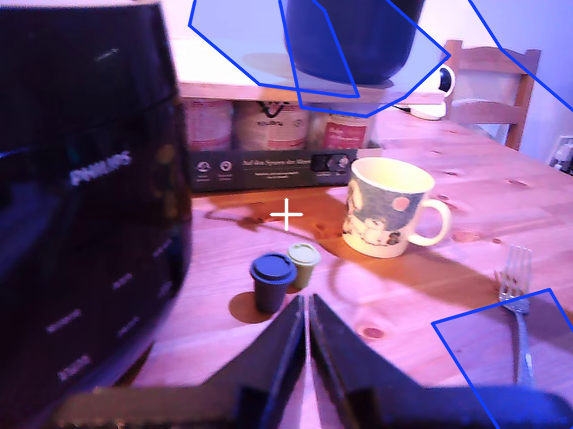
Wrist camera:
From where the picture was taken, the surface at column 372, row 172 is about 43 centimeters away.
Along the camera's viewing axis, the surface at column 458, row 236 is 49 centimeters out.
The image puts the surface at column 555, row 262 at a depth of 46 centimeters.
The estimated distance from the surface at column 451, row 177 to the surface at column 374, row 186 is 33 centimeters.
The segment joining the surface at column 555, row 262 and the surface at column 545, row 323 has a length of 13 centimeters.
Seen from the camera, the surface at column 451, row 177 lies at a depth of 65 centimeters.
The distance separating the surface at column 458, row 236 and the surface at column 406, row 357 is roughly 22 centimeters.
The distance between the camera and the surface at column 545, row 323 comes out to 37 centimeters.
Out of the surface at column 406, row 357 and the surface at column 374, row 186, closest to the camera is the surface at column 406, row 357.
